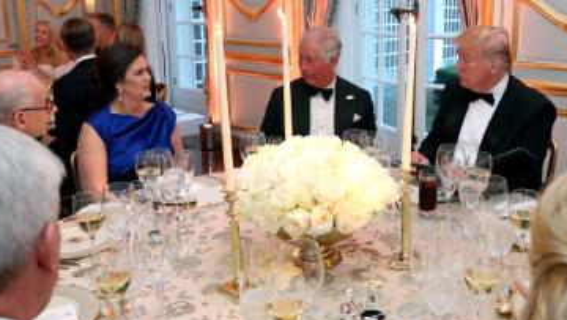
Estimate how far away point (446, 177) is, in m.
2.312
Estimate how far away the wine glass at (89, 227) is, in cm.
204.7
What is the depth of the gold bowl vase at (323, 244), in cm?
192.3
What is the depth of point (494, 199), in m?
2.133
